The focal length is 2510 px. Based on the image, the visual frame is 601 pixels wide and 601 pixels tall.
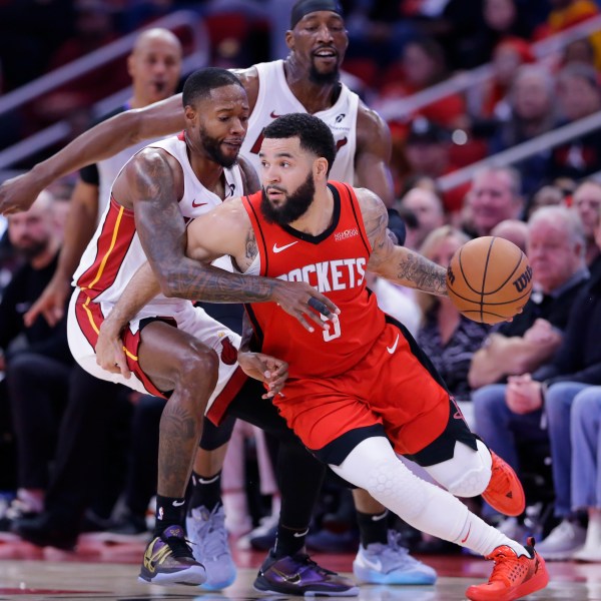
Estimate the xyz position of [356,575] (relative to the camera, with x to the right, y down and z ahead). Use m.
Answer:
(0.26, 1.27, 11.64)

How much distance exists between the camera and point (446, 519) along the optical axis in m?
9.09

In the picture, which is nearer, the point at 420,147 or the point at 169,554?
the point at 169,554

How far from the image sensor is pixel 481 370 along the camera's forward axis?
13687mm

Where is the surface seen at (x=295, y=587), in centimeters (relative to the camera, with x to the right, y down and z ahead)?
(-2, 119, 1045)

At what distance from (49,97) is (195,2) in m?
2.14

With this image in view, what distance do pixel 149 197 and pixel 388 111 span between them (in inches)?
513

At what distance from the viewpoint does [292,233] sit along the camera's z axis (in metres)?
9.28

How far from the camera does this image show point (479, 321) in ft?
32.5

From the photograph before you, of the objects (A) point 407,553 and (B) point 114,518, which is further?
(B) point 114,518

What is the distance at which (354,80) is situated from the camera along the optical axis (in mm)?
22641

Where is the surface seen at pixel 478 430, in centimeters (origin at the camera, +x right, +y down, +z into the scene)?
(94, 69, 1332)

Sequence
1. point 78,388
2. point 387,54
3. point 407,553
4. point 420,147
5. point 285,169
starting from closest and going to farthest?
point 285,169 < point 407,553 < point 78,388 < point 420,147 < point 387,54

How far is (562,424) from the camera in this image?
1284 centimetres

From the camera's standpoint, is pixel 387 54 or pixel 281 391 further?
pixel 387 54

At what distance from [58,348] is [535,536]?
12.5 ft

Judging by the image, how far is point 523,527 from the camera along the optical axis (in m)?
13.5

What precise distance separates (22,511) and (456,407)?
6053 millimetres

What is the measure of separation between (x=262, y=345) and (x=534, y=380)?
3947 mm

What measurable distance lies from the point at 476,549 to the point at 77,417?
549 cm

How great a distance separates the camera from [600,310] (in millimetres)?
13078

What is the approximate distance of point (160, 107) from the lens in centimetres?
1141

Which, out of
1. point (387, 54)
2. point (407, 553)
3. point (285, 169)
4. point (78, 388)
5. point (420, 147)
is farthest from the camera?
point (387, 54)
